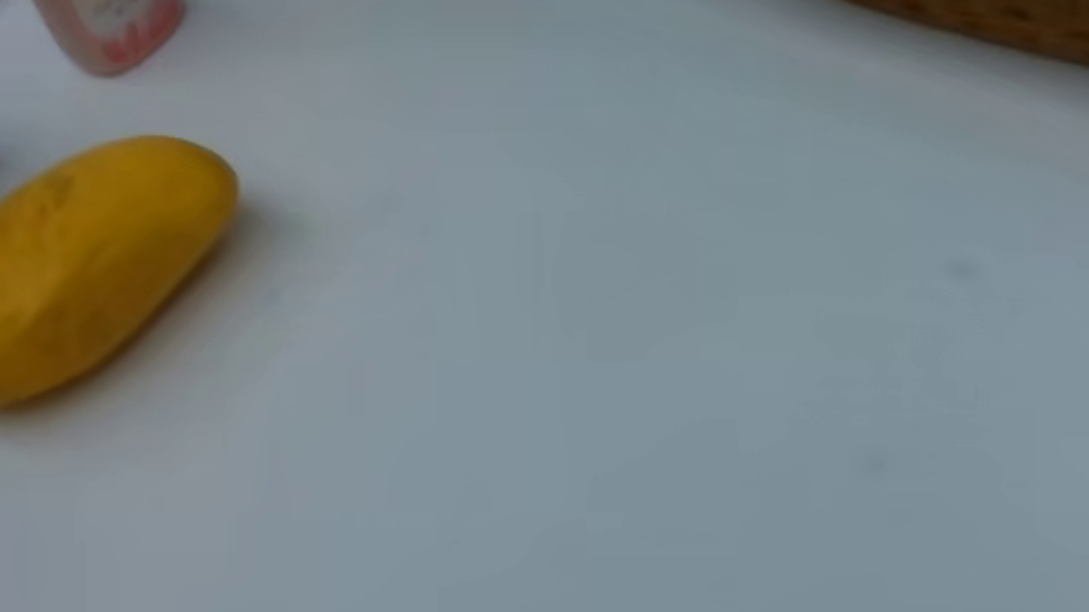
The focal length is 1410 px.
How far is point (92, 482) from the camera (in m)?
0.46
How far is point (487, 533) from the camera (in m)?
0.43
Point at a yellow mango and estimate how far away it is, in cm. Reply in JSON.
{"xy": [94, 262], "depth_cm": 45.0}
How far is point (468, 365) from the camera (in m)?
0.47
